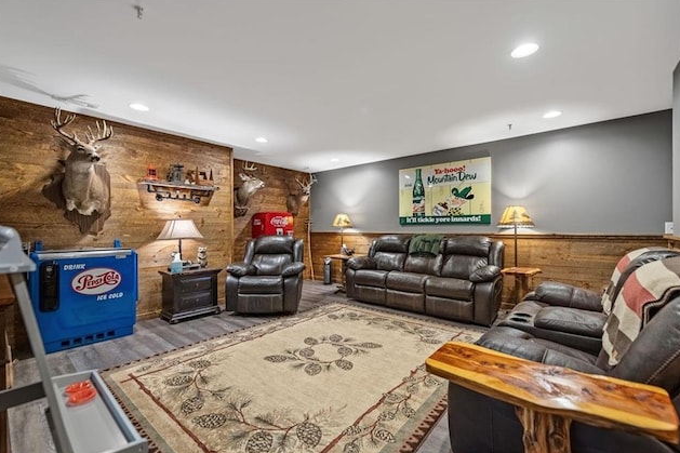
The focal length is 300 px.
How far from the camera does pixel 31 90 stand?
9.16 feet

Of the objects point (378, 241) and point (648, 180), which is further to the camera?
point (378, 241)

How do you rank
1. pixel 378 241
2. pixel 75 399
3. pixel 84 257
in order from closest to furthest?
pixel 75 399
pixel 84 257
pixel 378 241

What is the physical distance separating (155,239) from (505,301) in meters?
4.91

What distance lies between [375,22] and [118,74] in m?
2.16

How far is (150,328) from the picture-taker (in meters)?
3.51

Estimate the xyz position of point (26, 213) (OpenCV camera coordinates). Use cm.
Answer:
(-318, -13, 306)

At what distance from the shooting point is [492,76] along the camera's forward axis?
258 centimetres

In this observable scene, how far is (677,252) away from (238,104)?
3.64 m

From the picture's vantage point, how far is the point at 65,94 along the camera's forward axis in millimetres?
2889

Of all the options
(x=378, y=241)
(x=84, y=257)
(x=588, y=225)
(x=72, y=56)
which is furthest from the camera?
(x=378, y=241)

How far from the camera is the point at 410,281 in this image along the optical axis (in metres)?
4.13

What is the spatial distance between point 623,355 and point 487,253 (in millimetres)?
2945

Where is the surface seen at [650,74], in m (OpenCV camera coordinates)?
(2.61, -1.28, 2.56)

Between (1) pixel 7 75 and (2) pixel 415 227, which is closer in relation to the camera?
(1) pixel 7 75

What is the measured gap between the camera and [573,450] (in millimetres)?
1125

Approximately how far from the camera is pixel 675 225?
248cm

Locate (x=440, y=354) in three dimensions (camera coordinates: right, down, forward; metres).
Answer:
(0.43, 0.55, 1.32)

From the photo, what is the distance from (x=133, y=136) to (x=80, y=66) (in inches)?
58.5

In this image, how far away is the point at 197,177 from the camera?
4.38 m

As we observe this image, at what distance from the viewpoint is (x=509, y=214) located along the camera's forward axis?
13.2 feet

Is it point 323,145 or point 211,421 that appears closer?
point 211,421

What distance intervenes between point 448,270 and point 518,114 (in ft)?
6.98
